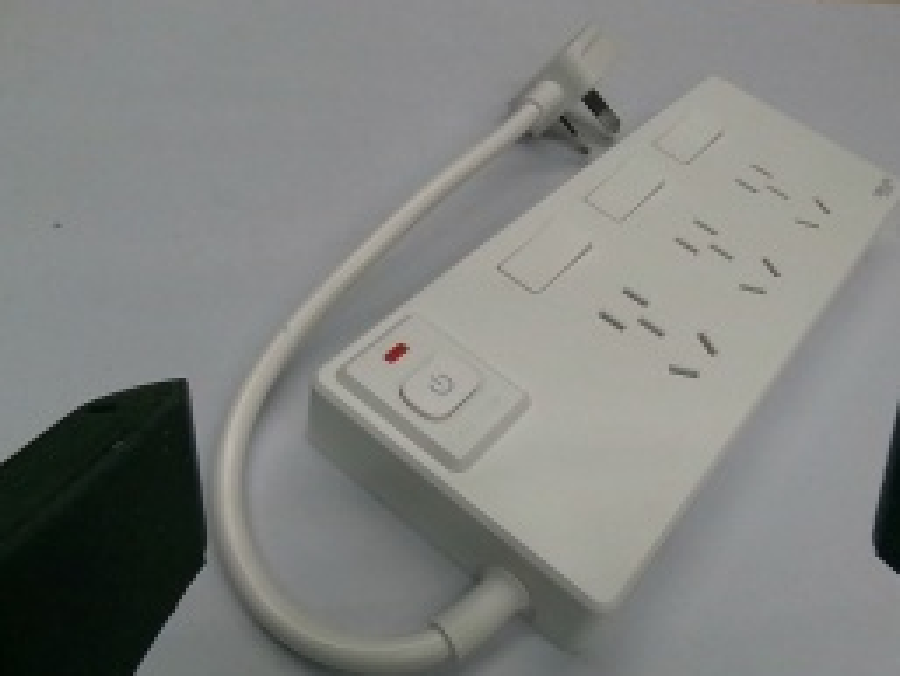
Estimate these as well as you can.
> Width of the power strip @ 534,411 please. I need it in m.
0.083 m
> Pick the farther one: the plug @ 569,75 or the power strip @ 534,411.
the plug
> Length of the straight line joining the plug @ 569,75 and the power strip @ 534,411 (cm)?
14.2 cm
